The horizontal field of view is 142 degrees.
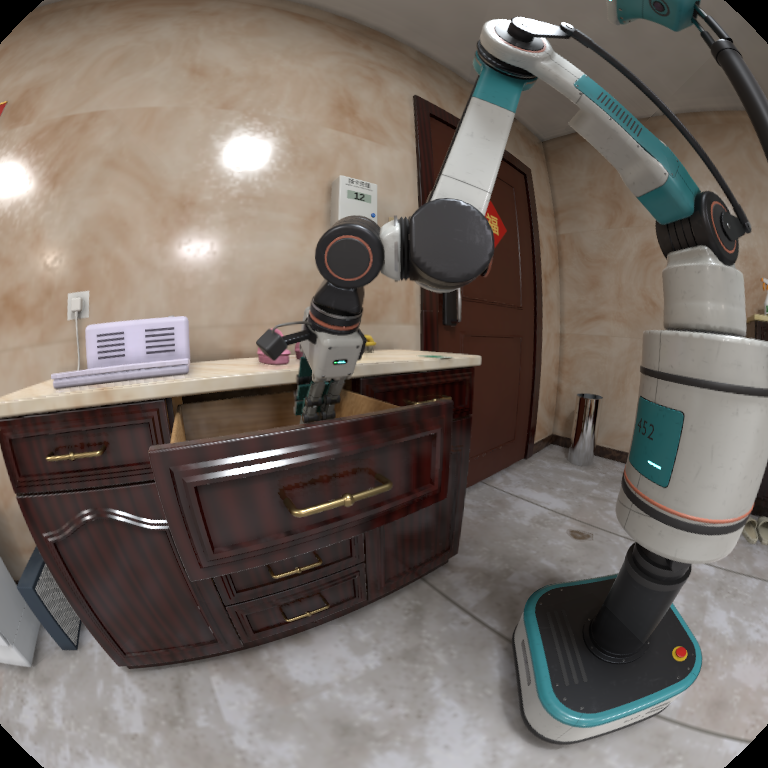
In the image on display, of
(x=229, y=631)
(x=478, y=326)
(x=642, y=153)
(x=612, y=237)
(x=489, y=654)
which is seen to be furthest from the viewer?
(x=612, y=237)

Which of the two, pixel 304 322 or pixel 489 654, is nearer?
pixel 304 322

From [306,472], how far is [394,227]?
27.0cm

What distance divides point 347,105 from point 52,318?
1333mm

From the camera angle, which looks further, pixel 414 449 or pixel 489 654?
pixel 489 654

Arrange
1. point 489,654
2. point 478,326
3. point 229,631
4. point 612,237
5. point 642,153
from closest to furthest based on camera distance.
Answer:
point 642,153 → point 229,631 → point 489,654 → point 478,326 → point 612,237

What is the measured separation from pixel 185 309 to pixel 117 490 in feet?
1.861

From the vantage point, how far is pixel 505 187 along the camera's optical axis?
1556 mm

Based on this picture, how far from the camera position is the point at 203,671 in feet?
1.582

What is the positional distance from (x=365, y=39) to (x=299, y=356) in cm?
170.5

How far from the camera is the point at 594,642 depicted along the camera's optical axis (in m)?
0.407

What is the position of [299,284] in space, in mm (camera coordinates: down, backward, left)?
(-330, -964, 280)

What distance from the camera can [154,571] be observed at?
1.409 feet

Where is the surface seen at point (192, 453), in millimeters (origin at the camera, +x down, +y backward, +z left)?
(66, -248, 181)

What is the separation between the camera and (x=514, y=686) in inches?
18.84

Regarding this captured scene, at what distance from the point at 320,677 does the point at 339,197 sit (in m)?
1.472

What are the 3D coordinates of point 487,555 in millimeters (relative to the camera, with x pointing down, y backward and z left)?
(695, -1073, -419)

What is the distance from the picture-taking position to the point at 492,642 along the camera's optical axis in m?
0.650

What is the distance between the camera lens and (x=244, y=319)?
878 mm

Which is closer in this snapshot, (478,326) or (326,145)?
(326,145)

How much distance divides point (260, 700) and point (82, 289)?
3.989 feet

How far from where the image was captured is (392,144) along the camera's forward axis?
1074 millimetres

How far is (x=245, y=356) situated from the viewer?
89.6 cm
